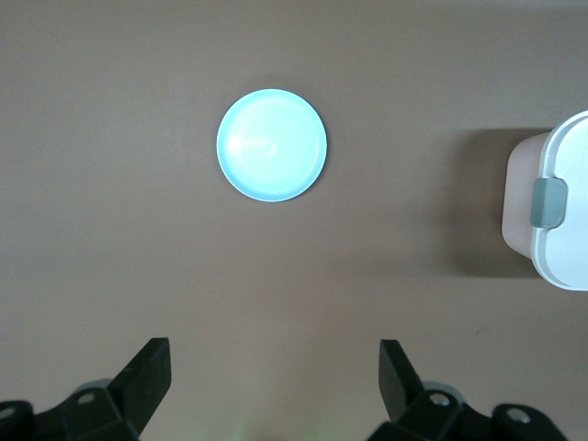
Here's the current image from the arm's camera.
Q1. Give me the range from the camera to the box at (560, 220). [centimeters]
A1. About 46 centimeters.

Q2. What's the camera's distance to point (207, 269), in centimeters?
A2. About 65 centimeters.

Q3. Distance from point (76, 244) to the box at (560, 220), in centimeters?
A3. About 78 centimeters.

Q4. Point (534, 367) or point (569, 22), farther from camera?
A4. Point (534, 367).

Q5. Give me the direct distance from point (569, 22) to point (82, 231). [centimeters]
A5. About 90 centimeters.

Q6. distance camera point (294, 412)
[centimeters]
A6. About 69 centimeters.

